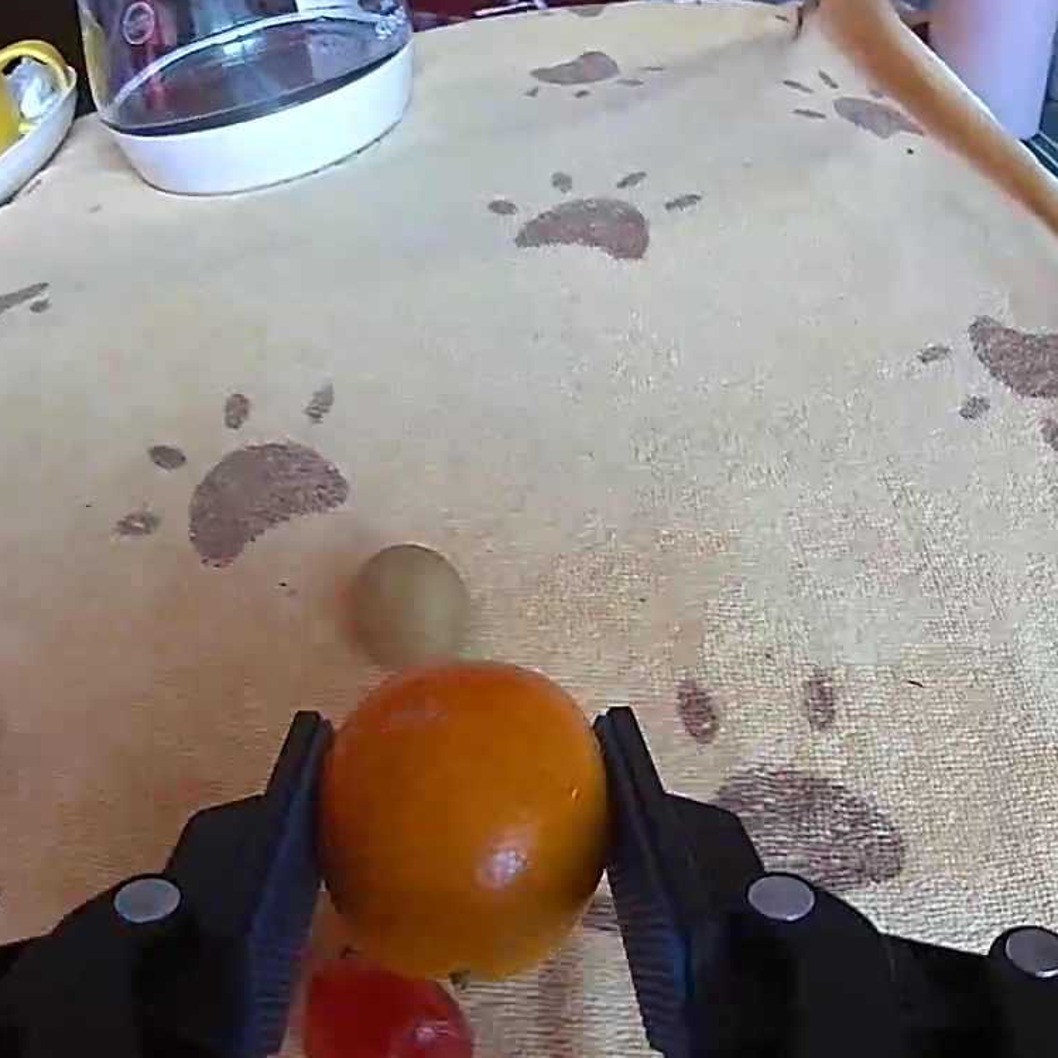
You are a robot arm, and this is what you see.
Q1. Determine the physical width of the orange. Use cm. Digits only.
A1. 3.5

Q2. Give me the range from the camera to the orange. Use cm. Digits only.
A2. 9.5

